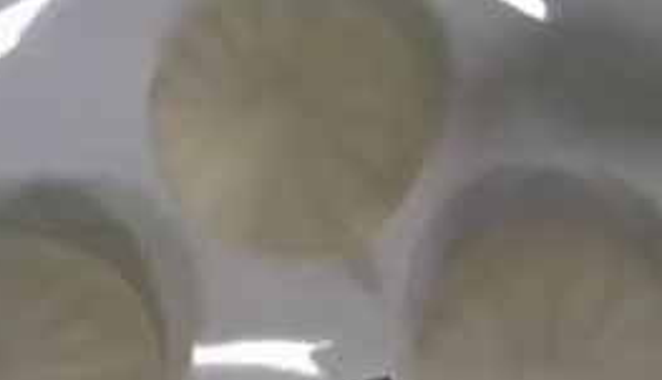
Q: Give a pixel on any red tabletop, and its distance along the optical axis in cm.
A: The camera can't see the red tabletop from here.
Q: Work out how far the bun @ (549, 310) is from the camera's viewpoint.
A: 25.6 centimeters
